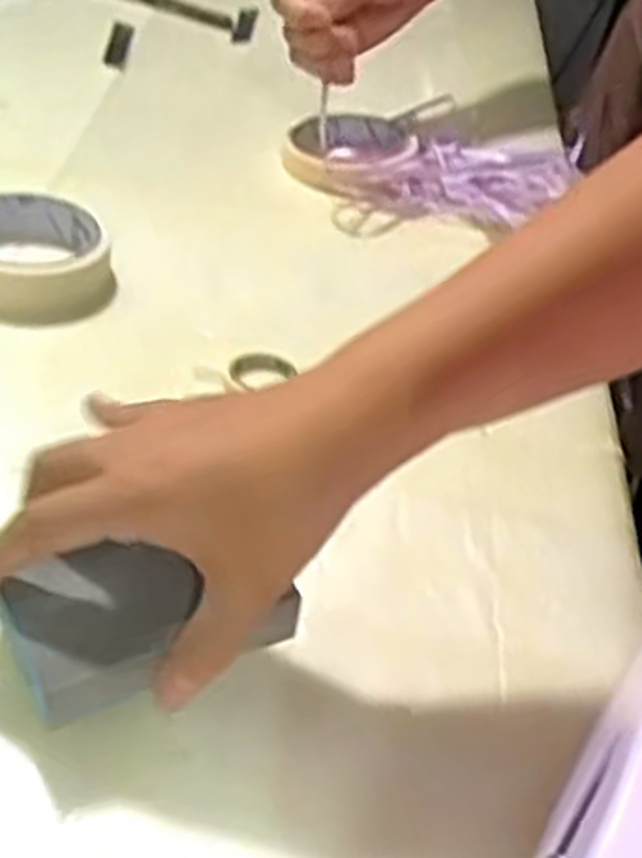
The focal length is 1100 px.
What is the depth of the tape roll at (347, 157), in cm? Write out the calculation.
Opposite edges: (282, 149), (410, 149)
Actual span ≈ 8.6 cm
Apparent span = 410 − 282 = 128 px
Depth = focal length × actual span / apparent span = 1100 × 8.6 / 128 = 73.9 cm
